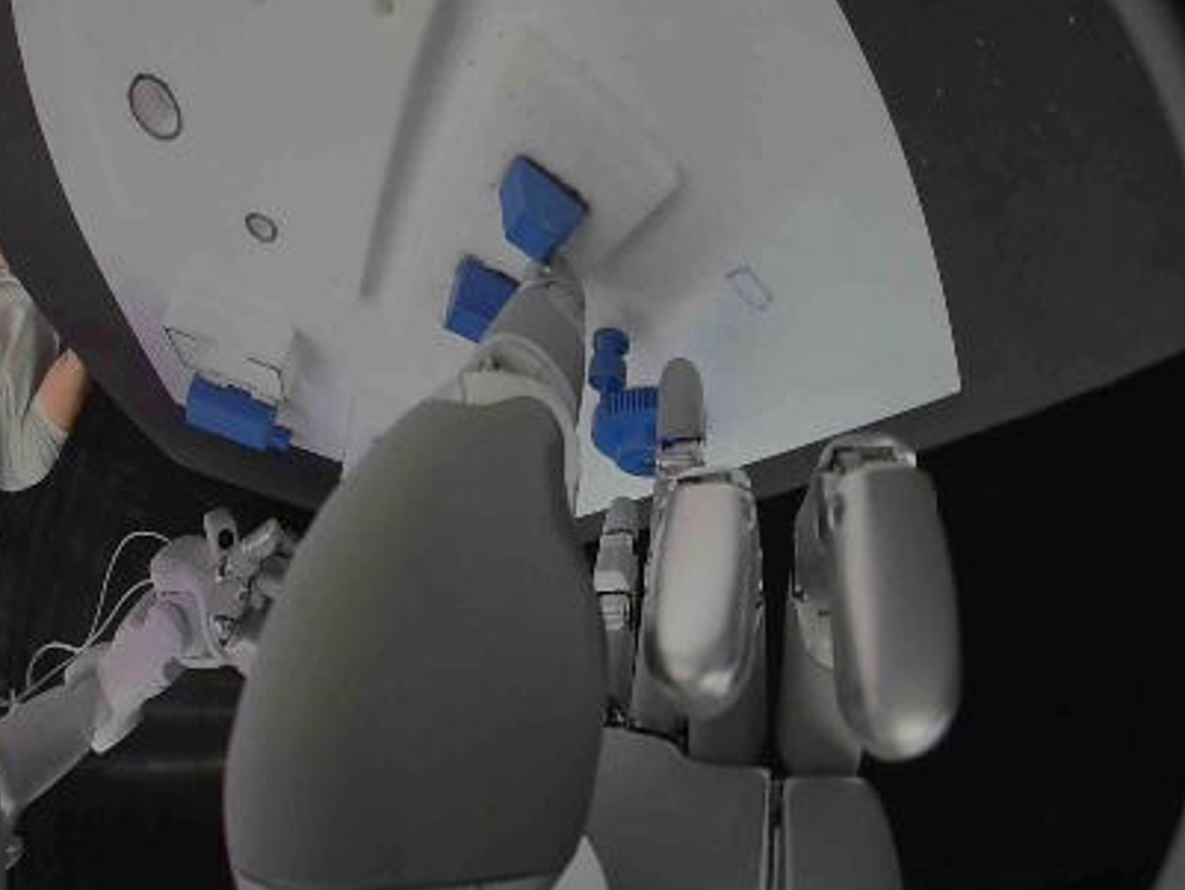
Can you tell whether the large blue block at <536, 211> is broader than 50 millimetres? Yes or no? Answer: No
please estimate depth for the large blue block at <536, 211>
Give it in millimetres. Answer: 85 millimetres
